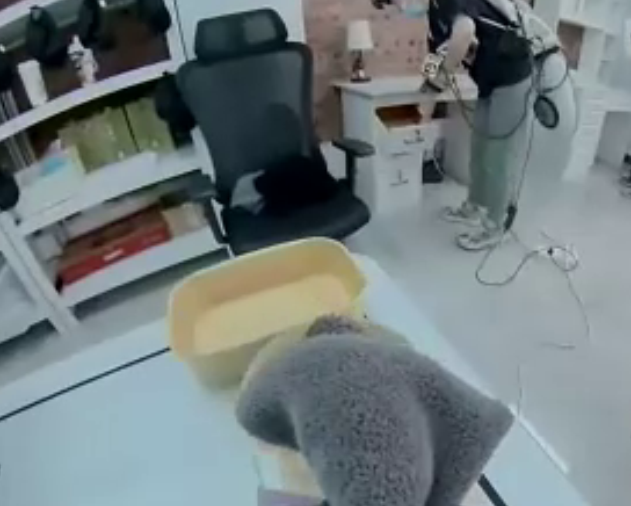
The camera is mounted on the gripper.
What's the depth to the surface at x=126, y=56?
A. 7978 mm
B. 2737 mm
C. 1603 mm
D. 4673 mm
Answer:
C
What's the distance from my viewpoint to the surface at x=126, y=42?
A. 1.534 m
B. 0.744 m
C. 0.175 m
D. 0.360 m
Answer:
A
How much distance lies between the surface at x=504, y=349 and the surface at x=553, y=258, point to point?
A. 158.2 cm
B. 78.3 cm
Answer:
B
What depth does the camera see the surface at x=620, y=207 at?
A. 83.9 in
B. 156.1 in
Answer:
A
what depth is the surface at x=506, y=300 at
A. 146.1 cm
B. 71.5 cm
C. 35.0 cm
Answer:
A
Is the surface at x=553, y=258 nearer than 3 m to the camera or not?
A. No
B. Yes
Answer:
B
